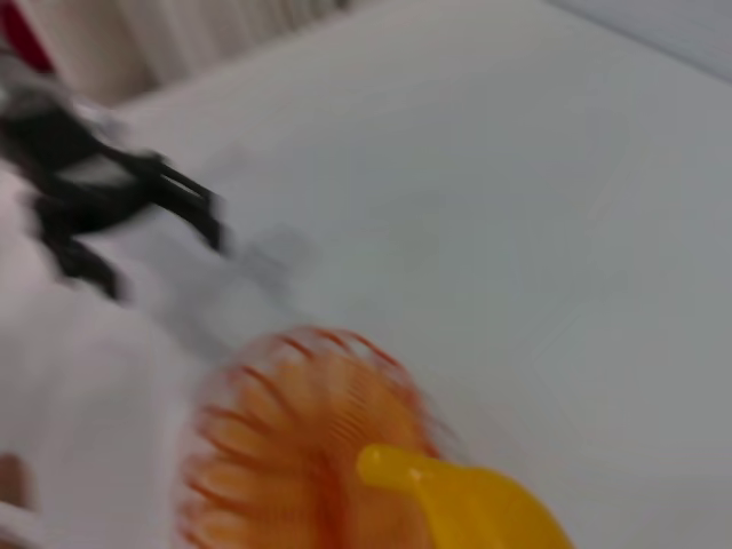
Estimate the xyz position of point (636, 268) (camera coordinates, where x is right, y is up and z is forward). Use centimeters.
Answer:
(15.9, 0.5, 42.2)

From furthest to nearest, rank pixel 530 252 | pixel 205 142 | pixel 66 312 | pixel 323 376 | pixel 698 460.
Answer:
pixel 205 142, pixel 66 312, pixel 530 252, pixel 323 376, pixel 698 460

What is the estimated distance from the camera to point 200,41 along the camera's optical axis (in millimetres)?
1880

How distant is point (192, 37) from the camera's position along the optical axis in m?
1.88

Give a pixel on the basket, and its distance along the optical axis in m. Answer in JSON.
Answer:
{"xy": [303, 439], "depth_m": 0.383}

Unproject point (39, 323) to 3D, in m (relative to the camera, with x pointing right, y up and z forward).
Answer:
(-0.254, -0.036, 0.532)

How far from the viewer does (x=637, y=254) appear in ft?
1.41

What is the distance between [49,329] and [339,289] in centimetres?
22.6

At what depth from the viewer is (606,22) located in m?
0.64

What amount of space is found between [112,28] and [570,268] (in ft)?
6.85

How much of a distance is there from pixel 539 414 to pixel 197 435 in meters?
0.20

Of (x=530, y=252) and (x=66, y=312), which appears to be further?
(x=66, y=312)

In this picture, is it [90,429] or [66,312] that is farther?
[66,312]

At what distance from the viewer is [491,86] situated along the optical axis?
24.00 inches

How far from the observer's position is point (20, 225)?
64.2 cm

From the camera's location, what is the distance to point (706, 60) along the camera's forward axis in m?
0.55

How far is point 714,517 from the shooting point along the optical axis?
0.31m

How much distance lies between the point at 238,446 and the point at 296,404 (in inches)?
1.59
